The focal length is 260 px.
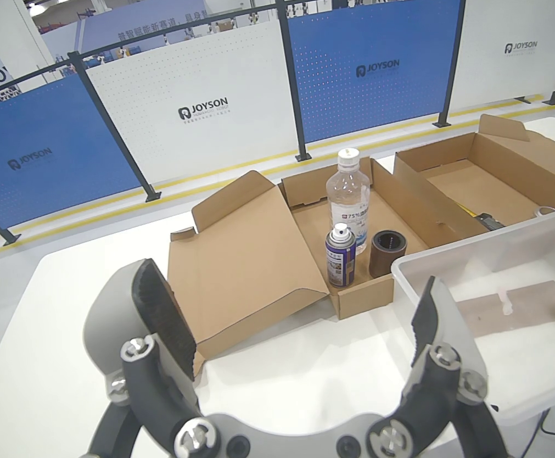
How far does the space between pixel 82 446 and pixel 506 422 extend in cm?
48.8

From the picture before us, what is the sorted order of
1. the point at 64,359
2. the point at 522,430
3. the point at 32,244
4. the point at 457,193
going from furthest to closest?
the point at 32,244 → the point at 457,193 → the point at 64,359 → the point at 522,430

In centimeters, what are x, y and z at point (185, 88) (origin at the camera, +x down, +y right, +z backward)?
(-110.4, -72.3, -222.1)

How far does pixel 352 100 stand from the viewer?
2450mm

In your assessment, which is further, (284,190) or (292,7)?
(292,7)

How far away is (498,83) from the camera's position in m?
2.505

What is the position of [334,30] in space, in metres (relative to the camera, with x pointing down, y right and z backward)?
(-1.526, 0.434, -2.128)

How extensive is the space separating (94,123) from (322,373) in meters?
2.667

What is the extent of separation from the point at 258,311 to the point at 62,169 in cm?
286.5

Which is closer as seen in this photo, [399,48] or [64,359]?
[64,359]

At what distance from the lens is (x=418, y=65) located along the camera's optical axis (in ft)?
7.649

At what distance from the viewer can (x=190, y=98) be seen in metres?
2.267

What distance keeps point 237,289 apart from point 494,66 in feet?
10.892

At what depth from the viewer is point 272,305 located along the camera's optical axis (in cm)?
32.4

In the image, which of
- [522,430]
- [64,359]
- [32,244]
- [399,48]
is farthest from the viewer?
[32,244]

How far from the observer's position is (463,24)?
7.140 feet

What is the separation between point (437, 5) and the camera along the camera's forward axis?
2080mm

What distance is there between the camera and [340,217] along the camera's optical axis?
0.411 meters

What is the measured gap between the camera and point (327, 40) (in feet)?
7.100

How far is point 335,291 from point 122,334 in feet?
1.220

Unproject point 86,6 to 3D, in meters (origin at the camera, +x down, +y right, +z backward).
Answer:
(-2.030, -1.745, -2.522)

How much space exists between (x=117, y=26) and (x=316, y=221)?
2978mm

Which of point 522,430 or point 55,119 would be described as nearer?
point 522,430
